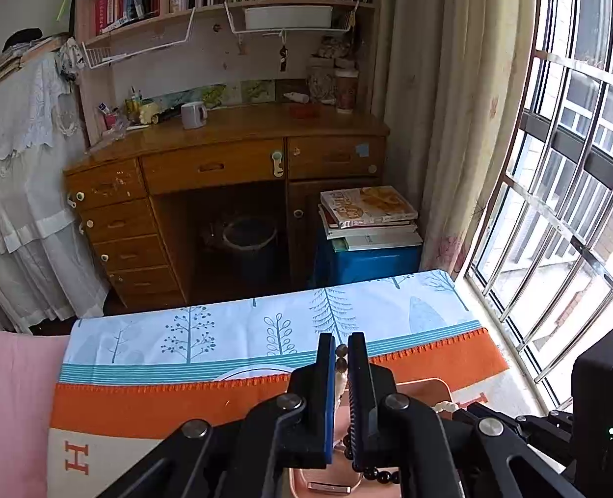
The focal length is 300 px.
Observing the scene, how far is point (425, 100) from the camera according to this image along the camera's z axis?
739 mm

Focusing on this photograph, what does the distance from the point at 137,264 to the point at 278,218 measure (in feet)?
2.196

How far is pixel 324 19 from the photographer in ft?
2.795

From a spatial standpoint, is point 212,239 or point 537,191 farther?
point 212,239

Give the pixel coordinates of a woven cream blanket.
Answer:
[92,449]

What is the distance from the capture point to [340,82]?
1.008 metres

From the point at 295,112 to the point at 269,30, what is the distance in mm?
339

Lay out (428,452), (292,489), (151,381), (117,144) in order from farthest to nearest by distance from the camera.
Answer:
(117,144)
(151,381)
(292,489)
(428,452)

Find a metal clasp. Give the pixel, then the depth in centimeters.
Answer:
(330, 488), 22.1 centimeters

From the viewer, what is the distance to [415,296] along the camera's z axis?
0.451 m

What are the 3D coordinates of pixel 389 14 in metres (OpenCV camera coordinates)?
(0.265, -0.839, 0.800)

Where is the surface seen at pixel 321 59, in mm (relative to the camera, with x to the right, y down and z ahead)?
(45, -830, 1134)

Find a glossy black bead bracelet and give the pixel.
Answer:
(379, 475)

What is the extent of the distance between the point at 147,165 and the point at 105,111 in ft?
1.680

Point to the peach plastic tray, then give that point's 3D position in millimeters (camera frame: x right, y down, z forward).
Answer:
(423,388), at (131, 158, 299)

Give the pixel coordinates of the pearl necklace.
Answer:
[342,366]

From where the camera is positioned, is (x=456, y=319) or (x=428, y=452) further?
(x=456, y=319)

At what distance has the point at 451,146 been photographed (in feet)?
1.985

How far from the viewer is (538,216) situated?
0.641m

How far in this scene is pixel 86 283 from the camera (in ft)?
3.581

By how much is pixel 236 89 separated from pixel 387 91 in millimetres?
722

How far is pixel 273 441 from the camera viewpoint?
62 millimetres
